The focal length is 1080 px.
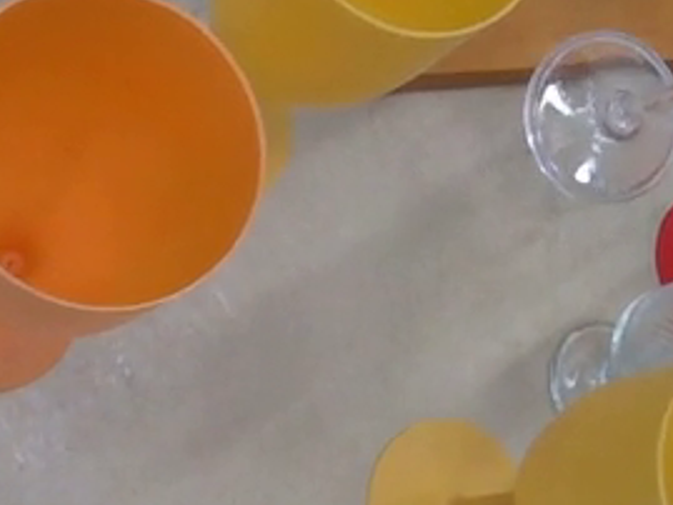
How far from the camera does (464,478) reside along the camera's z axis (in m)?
0.47

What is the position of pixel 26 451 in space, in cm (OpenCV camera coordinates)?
(-11.5, 7.4, 38.8)

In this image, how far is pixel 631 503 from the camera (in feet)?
1.02

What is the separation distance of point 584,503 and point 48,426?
189 millimetres

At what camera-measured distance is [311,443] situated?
443mm

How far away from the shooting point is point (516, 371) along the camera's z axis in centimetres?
49.7

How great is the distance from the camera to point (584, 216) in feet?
1.76

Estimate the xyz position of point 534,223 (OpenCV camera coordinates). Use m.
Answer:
(0.084, -0.011, 0.522)

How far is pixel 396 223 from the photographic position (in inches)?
19.24

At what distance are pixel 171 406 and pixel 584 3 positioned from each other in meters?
0.27

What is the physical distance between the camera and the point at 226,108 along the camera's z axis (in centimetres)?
28.3

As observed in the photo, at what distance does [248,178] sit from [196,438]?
17.5cm

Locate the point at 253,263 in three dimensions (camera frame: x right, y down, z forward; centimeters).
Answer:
(-3.5, 0.5, 45.2)

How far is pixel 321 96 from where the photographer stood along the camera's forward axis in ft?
1.16

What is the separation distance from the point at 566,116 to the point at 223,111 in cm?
25.1

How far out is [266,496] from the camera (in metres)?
0.43

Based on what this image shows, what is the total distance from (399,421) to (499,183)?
122mm

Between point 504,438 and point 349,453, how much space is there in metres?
0.07
